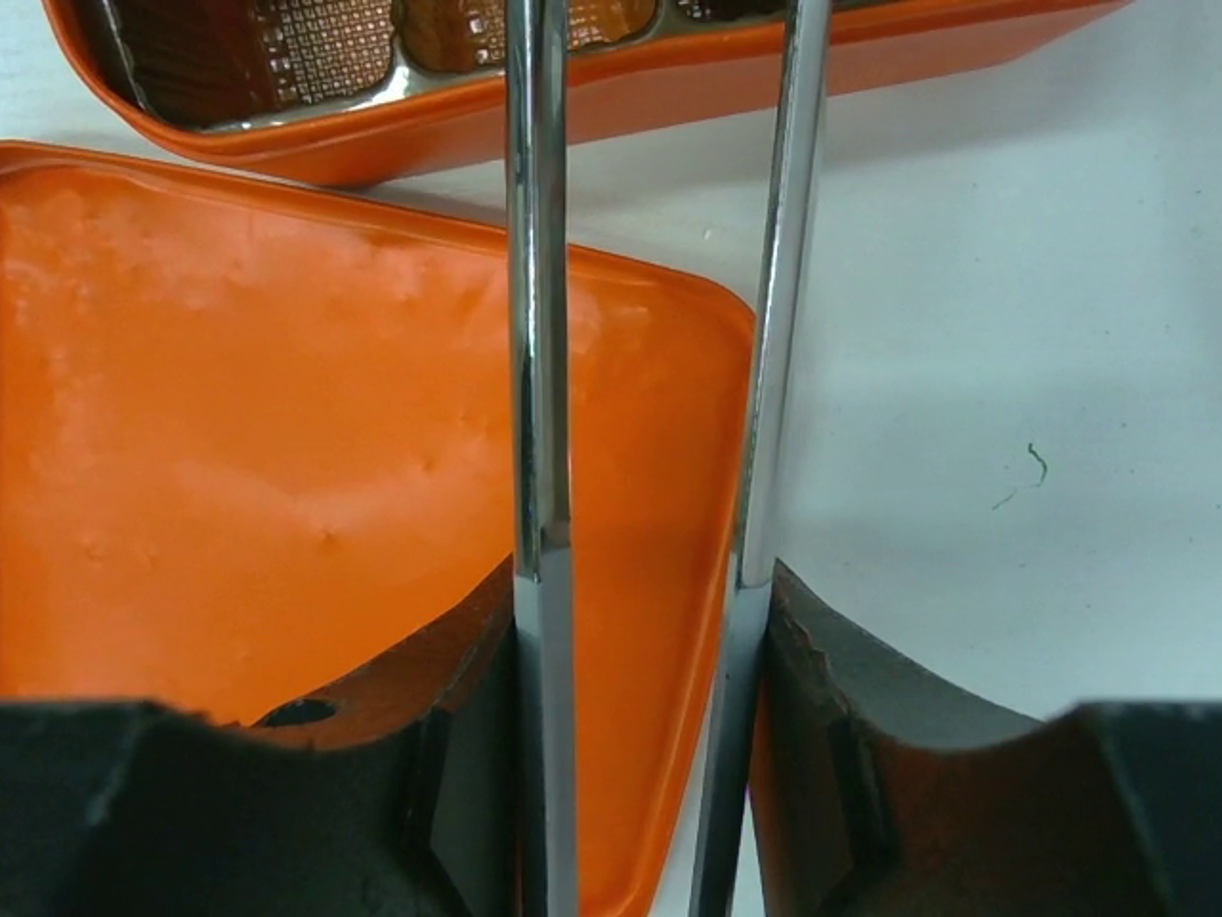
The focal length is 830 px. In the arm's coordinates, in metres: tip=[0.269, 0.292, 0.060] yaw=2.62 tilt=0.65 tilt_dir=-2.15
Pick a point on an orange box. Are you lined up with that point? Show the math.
Orange box: at (663, 71)
Spot straight below the gripper: (636, 484)
Offset right in the image ≈ 0.003 m
Offset up in the image ≈ 0.080 m
Image right, in the arm's axes = (cos(yaw), sin(yaw)) = (cos(2.62), sin(2.62)) = (-0.867, 0.498)
Image up, in the arm's axes = (-sin(yaw), cos(yaw)) = (-0.498, -0.867)
Move = offset right * image right + offset up * image up = 0.003 * (-0.867, 0.498) + 0.080 * (-0.498, -0.867) = (-0.042, -0.068) m
New position = tip + move = (0.269, 0.292) + (-0.042, -0.068) = (0.227, 0.224) m
Distance to move = sqrt((-0.042)^2 + (-0.068)^2) = 0.080 m
Lined up (within 0.02 m)? 0.080 >= 0.02, so no
